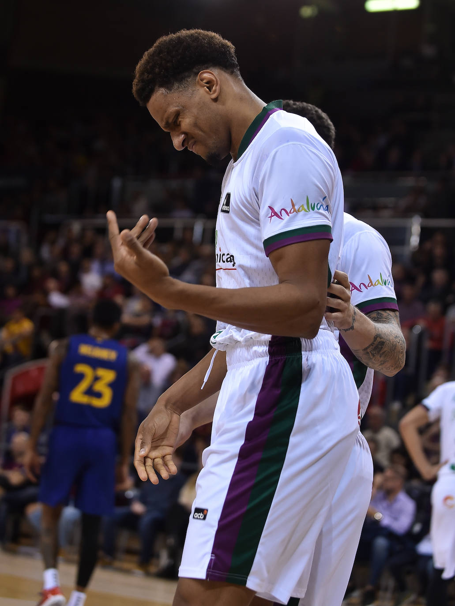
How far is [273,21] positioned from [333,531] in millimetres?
23592

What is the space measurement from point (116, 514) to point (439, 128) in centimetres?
1445

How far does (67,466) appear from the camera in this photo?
5.99 metres

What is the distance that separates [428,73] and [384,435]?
15.1 m

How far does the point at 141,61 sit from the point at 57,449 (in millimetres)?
4219

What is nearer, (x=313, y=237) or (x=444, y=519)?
(x=313, y=237)

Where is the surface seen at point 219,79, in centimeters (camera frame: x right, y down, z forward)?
(-2, -67, 235)

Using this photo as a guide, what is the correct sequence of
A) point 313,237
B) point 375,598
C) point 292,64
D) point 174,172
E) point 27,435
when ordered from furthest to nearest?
1. point 292,64
2. point 174,172
3. point 27,435
4. point 375,598
5. point 313,237

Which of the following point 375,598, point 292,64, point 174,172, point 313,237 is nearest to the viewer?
point 313,237

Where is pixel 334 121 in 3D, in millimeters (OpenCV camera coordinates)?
(2828, -4797, 20625)

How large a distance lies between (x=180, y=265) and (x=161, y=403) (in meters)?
10.9

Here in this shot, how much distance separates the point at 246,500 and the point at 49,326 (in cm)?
1152

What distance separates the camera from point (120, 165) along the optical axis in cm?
2092

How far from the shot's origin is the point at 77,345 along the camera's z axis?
620cm

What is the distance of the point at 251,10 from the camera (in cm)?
2331

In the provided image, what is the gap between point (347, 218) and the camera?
3061 millimetres

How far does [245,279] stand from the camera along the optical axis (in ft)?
7.53

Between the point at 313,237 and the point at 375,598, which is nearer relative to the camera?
the point at 313,237

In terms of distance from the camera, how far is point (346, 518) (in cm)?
240

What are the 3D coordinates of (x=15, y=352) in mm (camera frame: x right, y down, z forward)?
(-3460, 809, 12695)

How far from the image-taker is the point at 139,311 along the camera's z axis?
508 inches

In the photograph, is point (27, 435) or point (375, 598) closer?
point (375, 598)

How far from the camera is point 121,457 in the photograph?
249 inches
